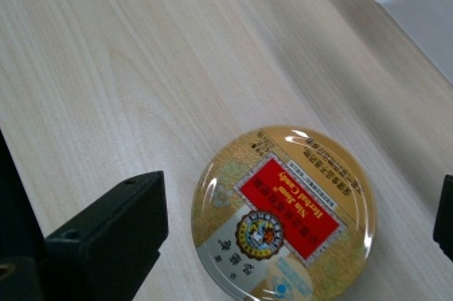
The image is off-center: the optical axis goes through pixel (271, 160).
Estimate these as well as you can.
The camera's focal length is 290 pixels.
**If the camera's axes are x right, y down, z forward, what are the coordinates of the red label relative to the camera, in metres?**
(0.002, 0.013, 0.111)

